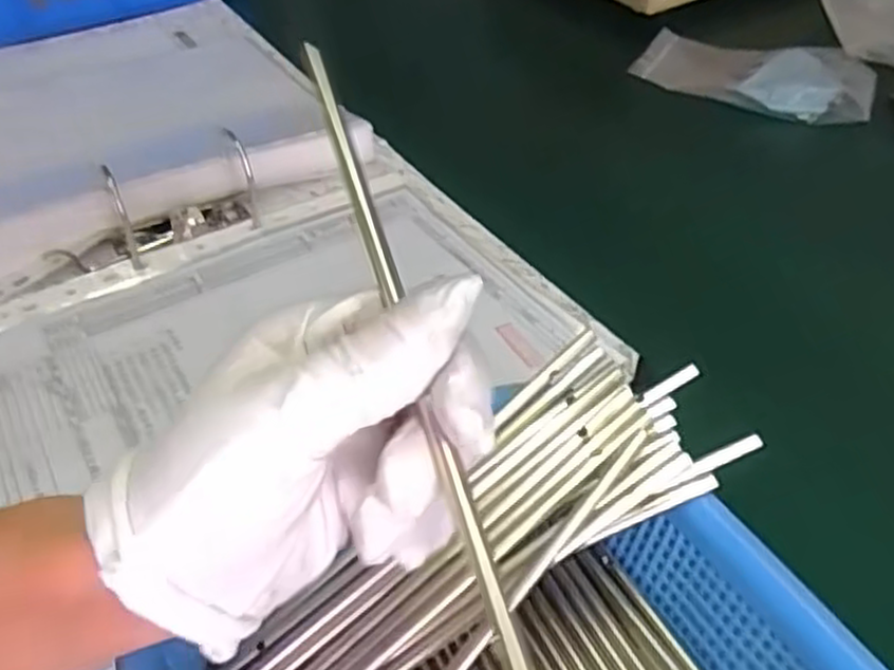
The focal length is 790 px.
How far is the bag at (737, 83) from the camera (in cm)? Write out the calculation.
Opposite edges: (630, 66), (874, 92)
Actual span ≈ 20.9 cm
Span in pixels = √((874 − 630)² + (92 − 66)²) = 245 px
Depth = focal length × actual span ÷ span in pixels = 790 × 20.9 ÷ 245 = 67.4 cm
